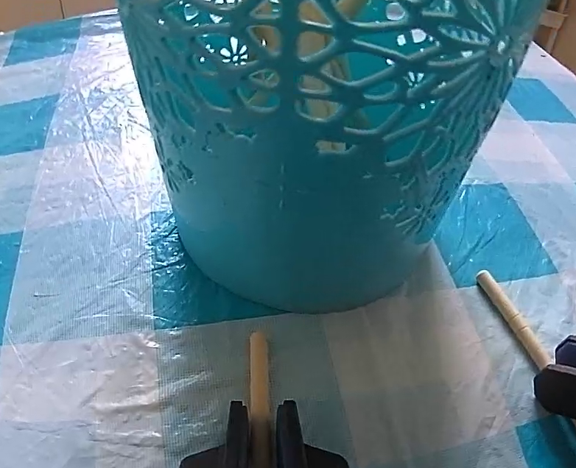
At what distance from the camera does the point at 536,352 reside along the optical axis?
14.1 centimetres

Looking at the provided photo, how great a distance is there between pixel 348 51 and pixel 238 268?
82 millimetres

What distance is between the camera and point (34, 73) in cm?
25.1

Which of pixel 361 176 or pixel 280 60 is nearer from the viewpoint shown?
pixel 280 60

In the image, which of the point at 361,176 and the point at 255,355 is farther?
the point at 255,355

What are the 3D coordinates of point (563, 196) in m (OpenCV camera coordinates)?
(0.145, -0.025, 0.207)

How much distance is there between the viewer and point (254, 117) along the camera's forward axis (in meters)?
0.089

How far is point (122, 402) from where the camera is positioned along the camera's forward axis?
0.401 feet

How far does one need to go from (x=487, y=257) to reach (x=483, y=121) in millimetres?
87

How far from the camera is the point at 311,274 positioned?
13.1cm

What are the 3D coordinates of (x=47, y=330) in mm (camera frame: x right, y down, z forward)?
(-82, 31, 136)

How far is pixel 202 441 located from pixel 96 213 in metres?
0.104

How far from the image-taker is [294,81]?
8.0 cm

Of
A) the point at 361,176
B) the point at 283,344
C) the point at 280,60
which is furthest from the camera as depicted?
the point at 283,344

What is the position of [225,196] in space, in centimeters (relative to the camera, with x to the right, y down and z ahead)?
(-1.6, -1.0, 11.4)

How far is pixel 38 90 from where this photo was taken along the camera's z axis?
9.37 inches

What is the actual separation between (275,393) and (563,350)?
101 mm

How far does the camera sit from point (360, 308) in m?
0.152

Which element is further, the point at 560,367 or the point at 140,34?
the point at 560,367

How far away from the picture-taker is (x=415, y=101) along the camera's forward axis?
0.085m

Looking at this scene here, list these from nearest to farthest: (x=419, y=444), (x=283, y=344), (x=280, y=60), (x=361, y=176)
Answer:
(x=280, y=60) < (x=361, y=176) < (x=419, y=444) < (x=283, y=344)

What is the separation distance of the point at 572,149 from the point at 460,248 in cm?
13.9

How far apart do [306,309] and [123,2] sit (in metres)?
0.106
